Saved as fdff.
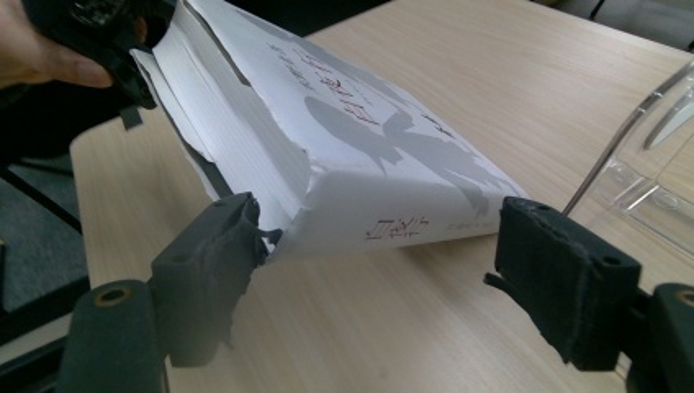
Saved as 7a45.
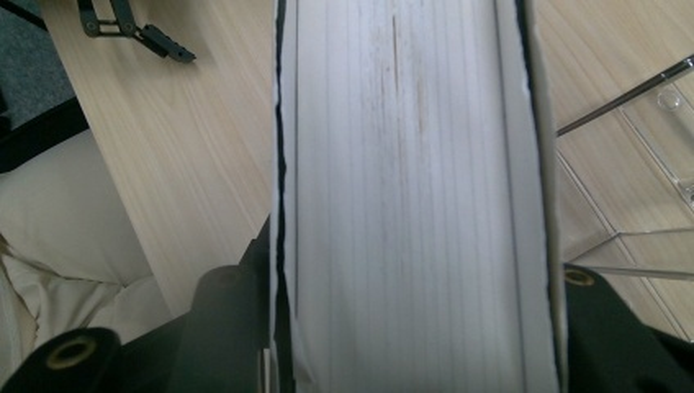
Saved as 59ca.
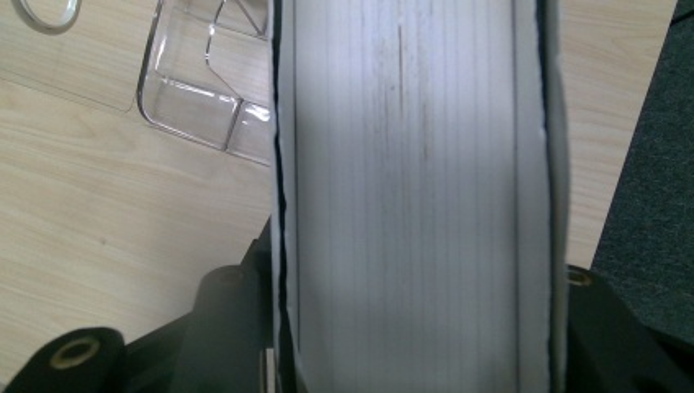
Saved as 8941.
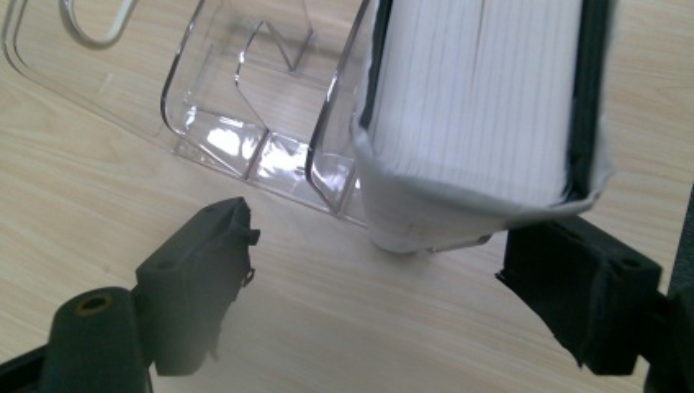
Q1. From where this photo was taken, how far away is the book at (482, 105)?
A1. Relative to the camera, the book at (482, 105) sits at a depth of 6.2 centimeters.

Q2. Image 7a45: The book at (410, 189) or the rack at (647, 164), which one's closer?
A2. From the camera's viewpoint, the closer of the rack at (647, 164) and the book at (410, 189) is the book.

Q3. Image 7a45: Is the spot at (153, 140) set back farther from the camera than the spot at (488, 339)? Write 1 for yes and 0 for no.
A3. 1

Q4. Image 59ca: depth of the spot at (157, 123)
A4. The spot at (157, 123) is at a depth of 30.0 centimeters.

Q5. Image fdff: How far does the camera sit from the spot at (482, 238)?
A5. Along the camera's viewing axis, the spot at (482, 238) is 26.1 centimeters out.

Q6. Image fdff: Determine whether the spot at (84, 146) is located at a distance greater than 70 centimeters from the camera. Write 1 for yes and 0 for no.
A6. 0

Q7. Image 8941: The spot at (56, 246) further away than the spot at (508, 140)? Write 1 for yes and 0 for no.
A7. 1

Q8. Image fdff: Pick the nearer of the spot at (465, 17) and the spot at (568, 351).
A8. Depth-wise, of the spot at (465, 17) and the spot at (568, 351), the nearer is the spot at (568, 351).

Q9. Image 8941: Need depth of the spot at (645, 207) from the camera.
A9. In camera coordinates, the spot at (645, 207) has a depth of 25.0 centimeters.

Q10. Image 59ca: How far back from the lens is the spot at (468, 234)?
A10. From where the picture was taken, the spot at (468, 234) is about 6.1 centimeters away.

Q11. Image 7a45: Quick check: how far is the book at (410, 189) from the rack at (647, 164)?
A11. Measured in 3D, the distance from the book at (410, 189) to the rack at (647, 164) is 27.2 centimeters.

